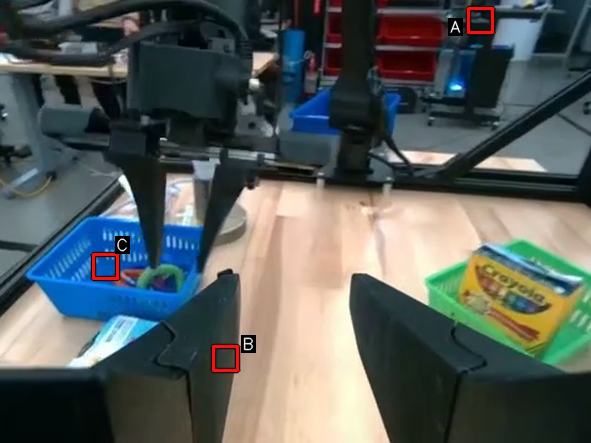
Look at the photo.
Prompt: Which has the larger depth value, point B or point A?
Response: point A

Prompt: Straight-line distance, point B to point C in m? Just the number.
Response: 0.417

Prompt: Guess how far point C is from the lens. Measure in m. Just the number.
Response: 0.446

